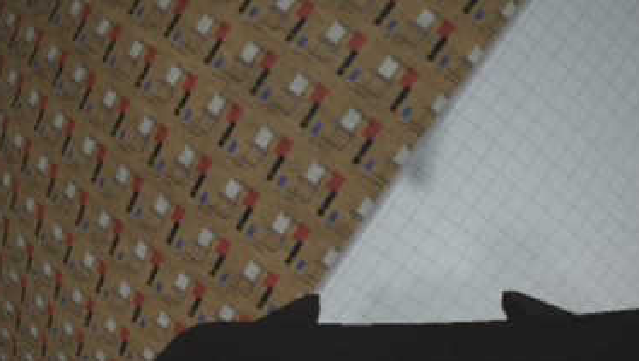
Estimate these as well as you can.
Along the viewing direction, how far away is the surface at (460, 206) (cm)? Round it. 19 centimetres
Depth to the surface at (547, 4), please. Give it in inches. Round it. 7 inches
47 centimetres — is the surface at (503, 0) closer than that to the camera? no
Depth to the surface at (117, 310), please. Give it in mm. 1180 millimetres
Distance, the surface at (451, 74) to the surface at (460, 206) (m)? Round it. 0.86 metres
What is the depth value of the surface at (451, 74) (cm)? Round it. 96 centimetres
